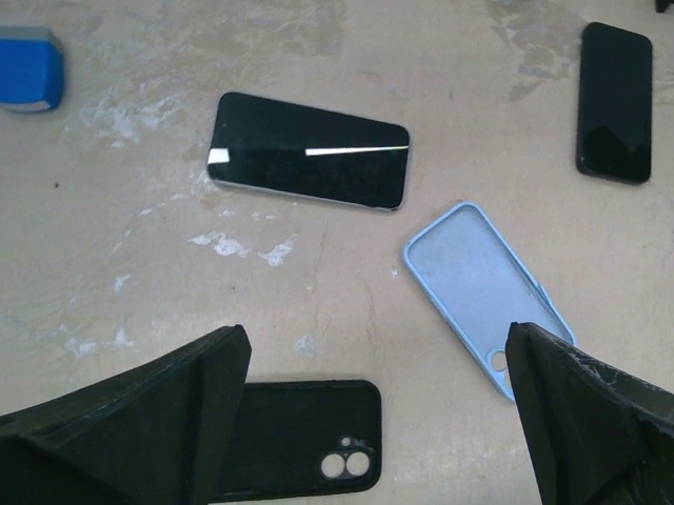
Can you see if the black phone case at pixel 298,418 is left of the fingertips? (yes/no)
Yes
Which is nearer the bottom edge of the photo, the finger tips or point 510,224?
The finger tips are closer to the bottom edge than point 510,224.
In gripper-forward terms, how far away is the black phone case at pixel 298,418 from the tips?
That'd be 1.9 in.
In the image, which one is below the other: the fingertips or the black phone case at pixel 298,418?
The black phone case at pixel 298,418 appears below the fingertips in the image.
